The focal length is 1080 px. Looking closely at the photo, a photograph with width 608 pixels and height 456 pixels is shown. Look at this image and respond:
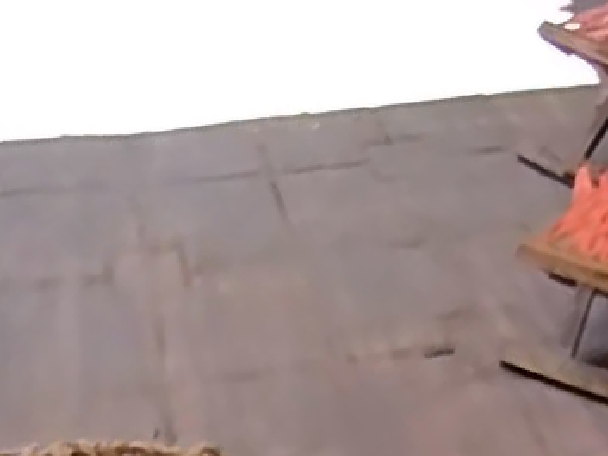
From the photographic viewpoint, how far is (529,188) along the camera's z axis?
1697mm

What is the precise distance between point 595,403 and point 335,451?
31.9 centimetres

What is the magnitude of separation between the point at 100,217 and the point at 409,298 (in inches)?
17.53

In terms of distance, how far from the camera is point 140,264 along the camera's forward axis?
4.837 ft

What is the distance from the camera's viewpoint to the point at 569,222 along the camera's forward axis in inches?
51.17

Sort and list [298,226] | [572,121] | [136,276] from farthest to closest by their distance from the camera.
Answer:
1. [572,121]
2. [298,226]
3. [136,276]

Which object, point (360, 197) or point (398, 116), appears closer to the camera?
point (360, 197)

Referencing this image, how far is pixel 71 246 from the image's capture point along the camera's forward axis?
1478 mm

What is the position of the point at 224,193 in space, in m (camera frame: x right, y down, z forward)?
(-0.119, -0.052, 1.614)

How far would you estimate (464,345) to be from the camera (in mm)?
1372

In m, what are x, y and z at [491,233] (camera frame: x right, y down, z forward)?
(0.280, 0.007, 1.610)

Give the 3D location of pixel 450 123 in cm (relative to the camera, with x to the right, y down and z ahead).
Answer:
(24.8, -17.8, 182.1)

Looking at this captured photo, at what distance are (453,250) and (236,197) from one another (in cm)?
33.1

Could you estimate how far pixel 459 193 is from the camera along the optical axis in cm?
168.6

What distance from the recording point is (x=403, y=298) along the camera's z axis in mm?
1458

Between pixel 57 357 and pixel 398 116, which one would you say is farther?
pixel 398 116

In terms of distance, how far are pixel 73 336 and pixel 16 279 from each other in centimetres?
13.7

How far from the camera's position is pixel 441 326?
140.4 centimetres

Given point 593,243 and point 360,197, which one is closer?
point 593,243

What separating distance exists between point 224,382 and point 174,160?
0.47m

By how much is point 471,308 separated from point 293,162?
0.41 meters

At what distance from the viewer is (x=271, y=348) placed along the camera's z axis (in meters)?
1.36

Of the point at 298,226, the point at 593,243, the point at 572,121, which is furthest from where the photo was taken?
the point at 572,121
